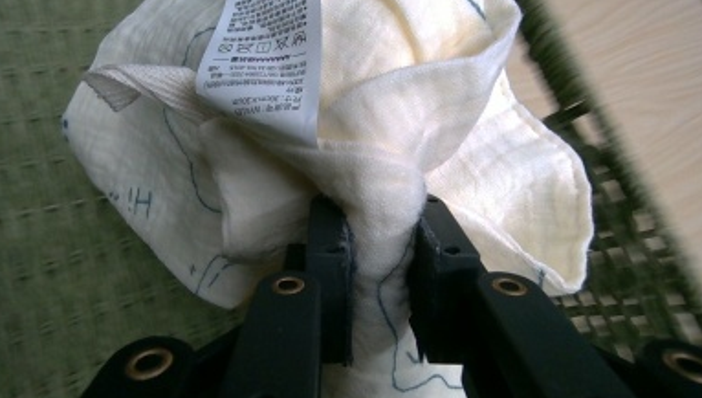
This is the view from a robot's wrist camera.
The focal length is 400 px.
Tell me how far it is between the cloth @ <336, 151> and the point at <255, 109>. No need to be exact. about 2 centimeters
Could you figure out which of the point at <532, 54> and the cloth @ <336, 151> is farther away? the point at <532, 54>
Please report the distance between the lens and the point at <532, 2>. No need to be exact. about 17 centimeters
